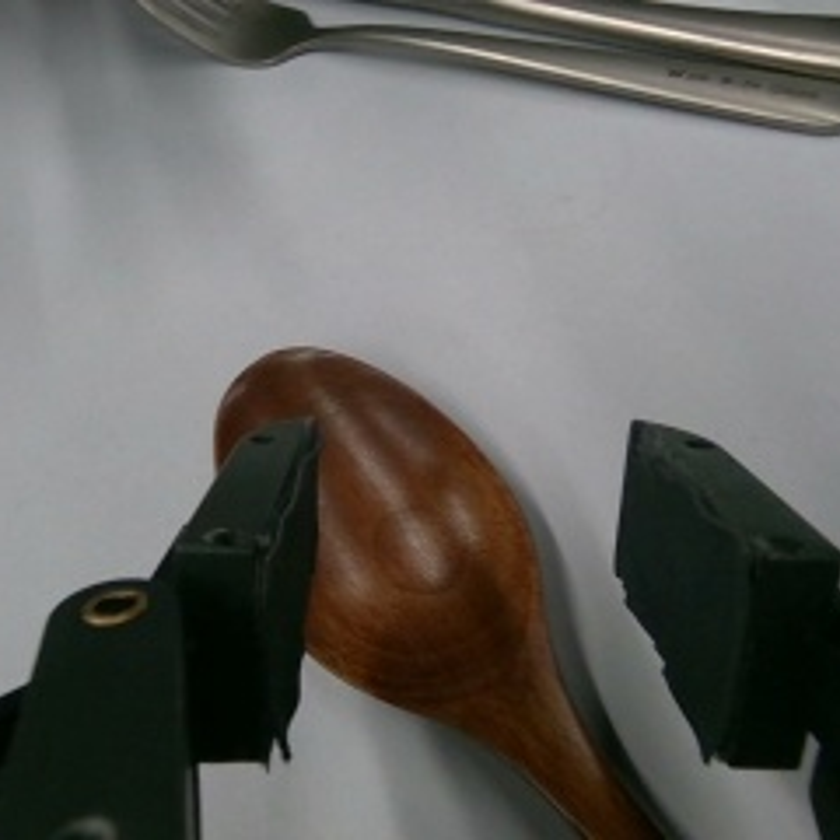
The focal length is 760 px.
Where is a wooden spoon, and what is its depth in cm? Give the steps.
Position in the image: (428, 635)
Endpoints: (324, 662), (535, 561)
Size in the image = √((535 - 324)² + (662 - 561)²) = 234 px
Real size ≈ 3.4 cm
Depth = focal length · real size / size in the image = 760 · 3.4 / 234 = 11.0 cm
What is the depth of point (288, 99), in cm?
19.1
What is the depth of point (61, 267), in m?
0.181
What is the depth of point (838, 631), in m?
0.065
